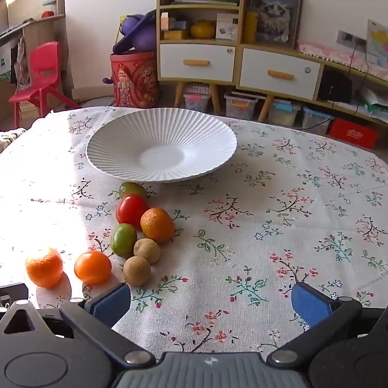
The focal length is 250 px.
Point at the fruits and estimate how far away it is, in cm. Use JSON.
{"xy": [130, 233], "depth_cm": 23.7}
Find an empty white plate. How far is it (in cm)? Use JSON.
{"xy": [105, 146], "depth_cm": 32.5}
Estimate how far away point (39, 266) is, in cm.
19.1
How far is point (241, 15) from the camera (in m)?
0.790
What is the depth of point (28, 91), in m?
0.986
